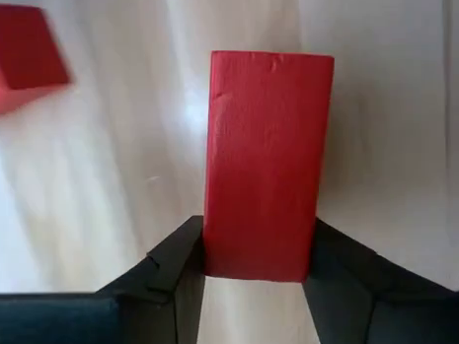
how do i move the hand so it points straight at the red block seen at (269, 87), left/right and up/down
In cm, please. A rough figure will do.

0 cm to the right, then 5 cm up.

